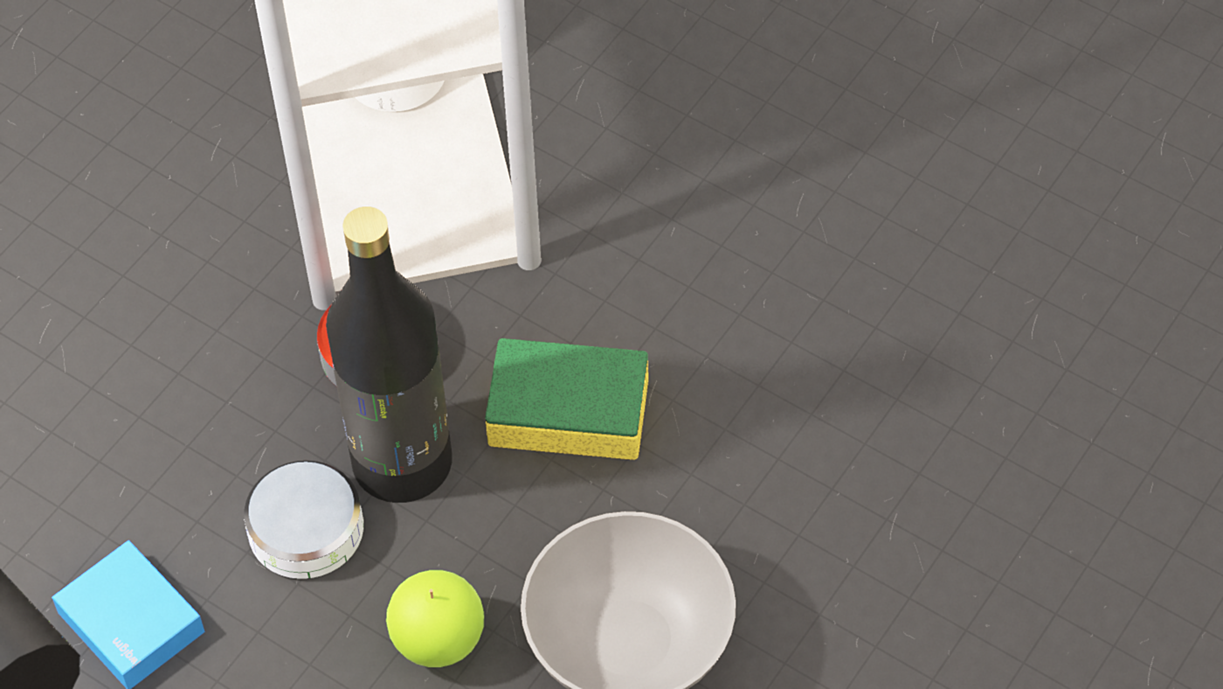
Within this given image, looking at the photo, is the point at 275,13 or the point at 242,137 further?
the point at 242,137

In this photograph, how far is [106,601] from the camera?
76.85 inches

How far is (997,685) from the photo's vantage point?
193.2 cm

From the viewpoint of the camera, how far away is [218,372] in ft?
6.856

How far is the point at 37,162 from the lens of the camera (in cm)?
220.5

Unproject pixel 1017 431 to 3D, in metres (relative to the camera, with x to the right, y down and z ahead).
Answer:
(0.307, 0.066, 2.049)

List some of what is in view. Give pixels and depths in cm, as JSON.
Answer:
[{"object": "box", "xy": [128, 615], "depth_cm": 194.5}, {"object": "sponge", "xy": [567, 399], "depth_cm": 202.5}]

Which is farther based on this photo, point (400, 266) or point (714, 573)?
point (400, 266)

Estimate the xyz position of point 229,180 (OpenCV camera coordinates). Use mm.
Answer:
(-309, -132, 2192)

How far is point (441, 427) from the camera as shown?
1.978 meters

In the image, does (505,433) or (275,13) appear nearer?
(275,13)

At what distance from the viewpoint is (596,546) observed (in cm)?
196.5

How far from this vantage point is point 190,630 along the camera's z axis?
6.396 feet

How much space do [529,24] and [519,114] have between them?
31.9 centimetres

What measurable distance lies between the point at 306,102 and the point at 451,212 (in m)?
0.261

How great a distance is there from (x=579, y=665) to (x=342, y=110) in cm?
54.2

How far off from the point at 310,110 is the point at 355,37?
0.278 m

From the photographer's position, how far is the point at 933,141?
86.69 inches
